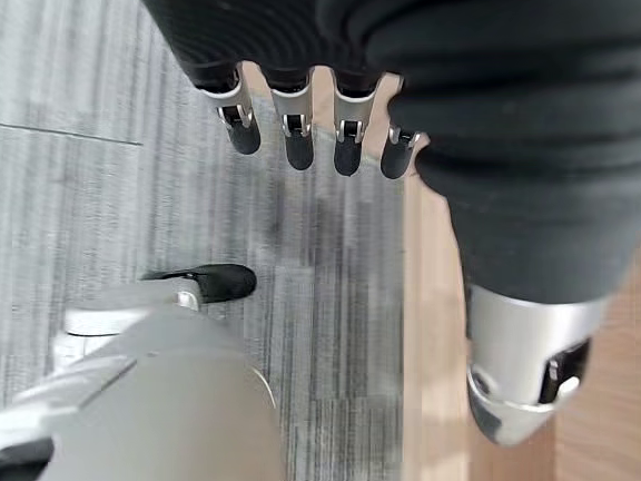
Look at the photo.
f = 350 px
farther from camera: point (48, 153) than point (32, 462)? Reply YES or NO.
YES
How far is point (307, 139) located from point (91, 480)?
~6.1 in
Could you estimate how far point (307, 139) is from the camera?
~7.1 in
